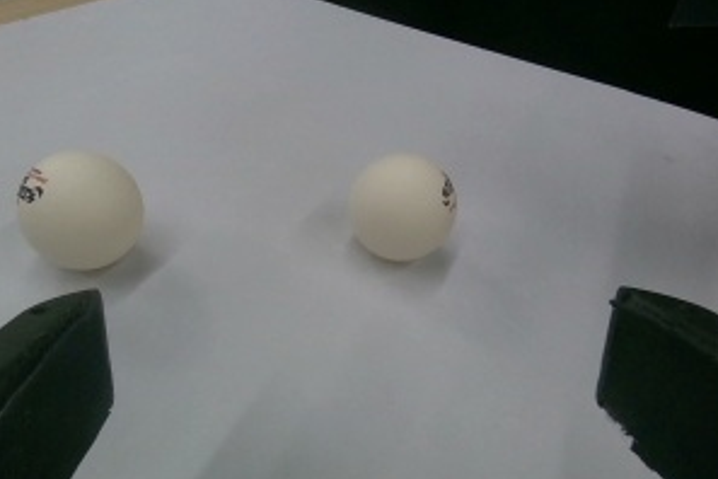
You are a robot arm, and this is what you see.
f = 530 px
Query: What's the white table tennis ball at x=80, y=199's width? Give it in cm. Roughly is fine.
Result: About 4 centimetres across.
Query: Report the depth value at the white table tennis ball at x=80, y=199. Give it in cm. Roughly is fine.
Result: Looks like 16 centimetres.
